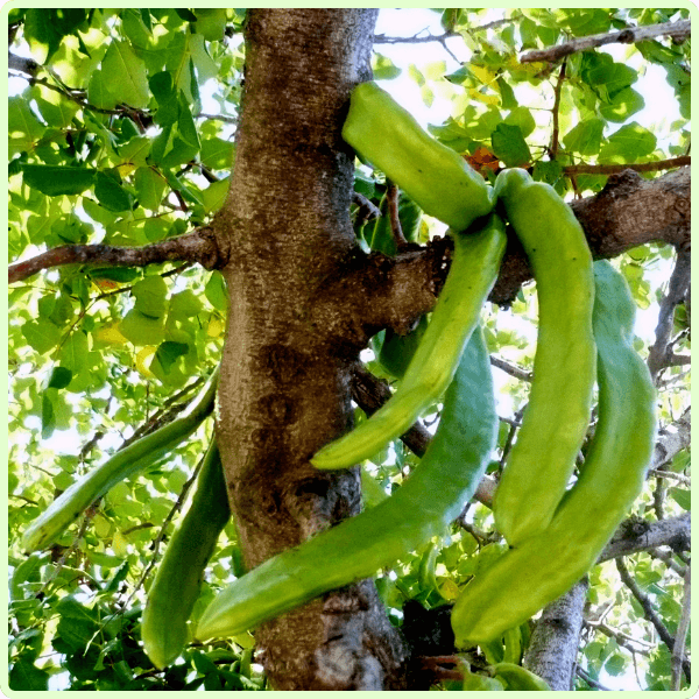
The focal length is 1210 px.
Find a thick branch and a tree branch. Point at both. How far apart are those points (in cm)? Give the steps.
Thick branch: at (429, 266), depth: about 66.5 cm
Tree branch: at (125, 255), depth: about 67.7 cm
Gap in the image plane: about 17.0 cm
Depth gap = 67.7 - 66.5 = 1.2 cm
Straight-line distance = sqrt(gap in the image plane^2 + depth gap^2) = sqrt(17.0^2 + 1.2^2) = 17.0 cm
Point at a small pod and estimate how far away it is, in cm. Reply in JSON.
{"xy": [592, 488], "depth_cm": 58.5}
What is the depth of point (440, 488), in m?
0.64
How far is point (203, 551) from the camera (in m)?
0.72
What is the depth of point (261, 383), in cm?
69.6
